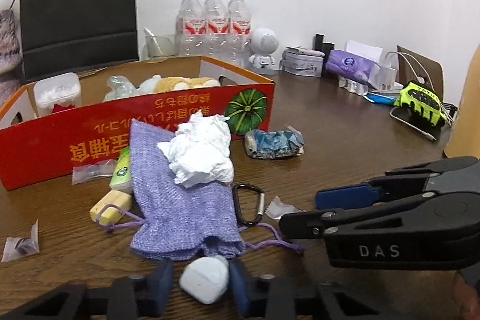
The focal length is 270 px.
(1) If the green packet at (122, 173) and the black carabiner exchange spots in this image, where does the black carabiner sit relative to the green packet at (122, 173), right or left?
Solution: Left.
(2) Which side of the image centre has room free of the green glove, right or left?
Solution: Left.
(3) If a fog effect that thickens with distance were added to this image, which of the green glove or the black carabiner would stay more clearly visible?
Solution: The black carabiner.
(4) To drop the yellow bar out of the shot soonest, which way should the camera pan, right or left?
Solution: Right.
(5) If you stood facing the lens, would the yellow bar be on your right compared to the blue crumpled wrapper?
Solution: Yes.
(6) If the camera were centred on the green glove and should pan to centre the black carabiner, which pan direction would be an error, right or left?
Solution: Right.
